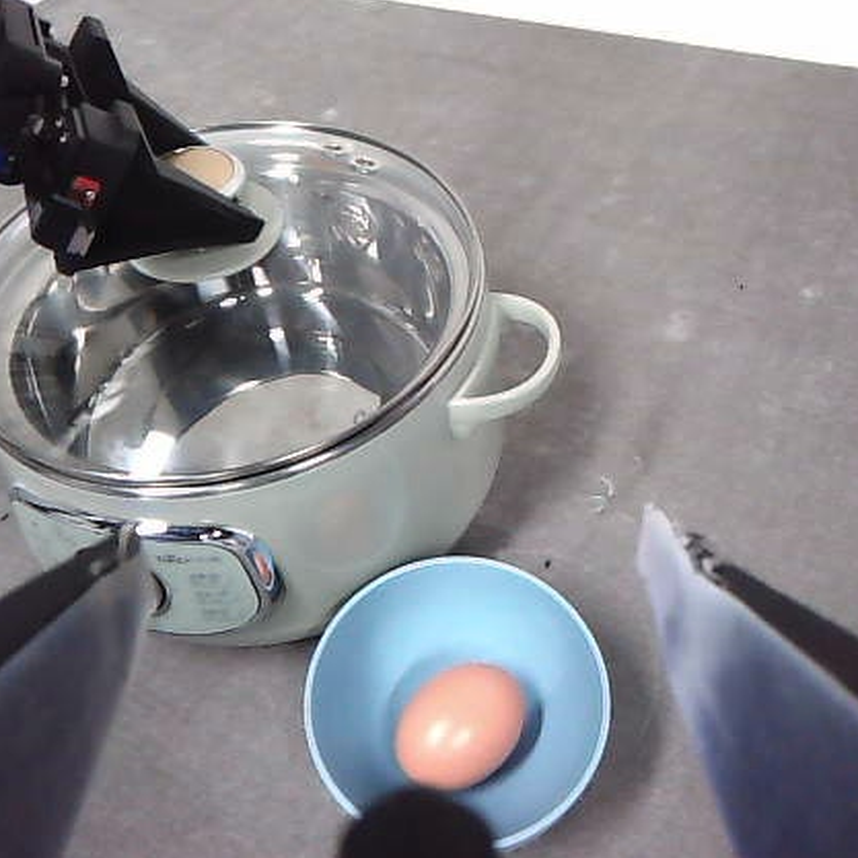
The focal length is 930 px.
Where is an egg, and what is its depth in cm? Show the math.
Position in the image: (463, 725)
Endpoints: (409, 778), (513, 674)
Size in the image = sqrt((513 - 409)^2 + (778 - 674)^2) = 147 px
Physical size: about 5.9 cm
Depth = focal length * physical size / size in the image = 930 * 5.9 / 147 = 37.3 cm
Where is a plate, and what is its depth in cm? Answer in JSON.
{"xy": [348, 671], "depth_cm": 39.7}
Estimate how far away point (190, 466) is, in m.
0.493
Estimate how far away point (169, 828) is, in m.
0.393
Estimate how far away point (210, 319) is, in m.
0.514
